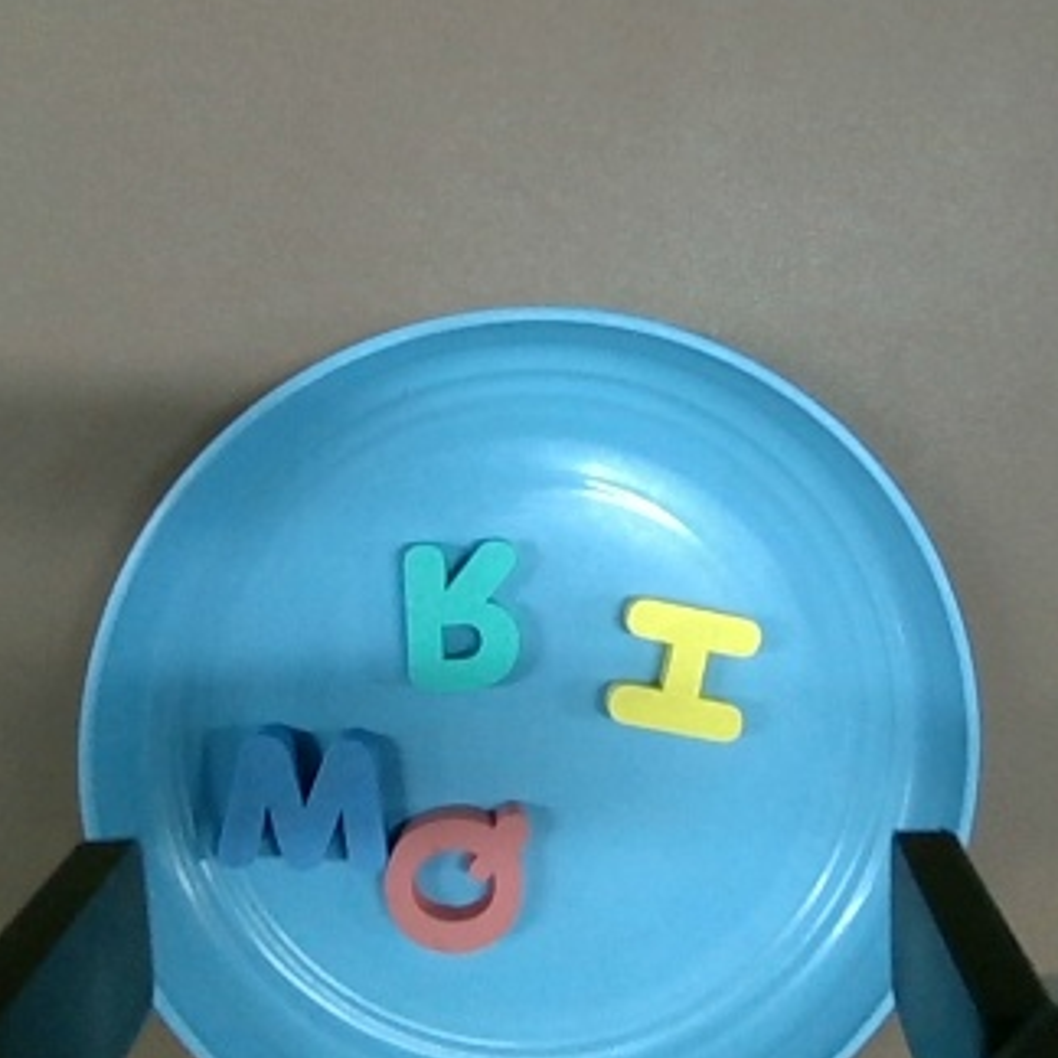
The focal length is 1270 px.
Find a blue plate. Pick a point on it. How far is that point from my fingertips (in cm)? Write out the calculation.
Where the fingertips would meet: pixel (521, 850), depth ≈ 16.4 cm
Blue plate: pixel (680, 981), depth ≈ 29.7 cm
Forward = object depth - fingertip depth = 29.7 - 16.4 = 13.3 cm
Right of the fingertips ≈ 2.9 cm
Down from the fingertips ≈ 8.0 cm
Straight-line distance = √(forward² + right² + down²) = √(13.3² + 2.9² + 8.0²) = 15.8 cm
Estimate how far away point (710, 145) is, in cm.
30.2
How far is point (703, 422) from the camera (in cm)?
29.1
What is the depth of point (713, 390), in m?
0.29
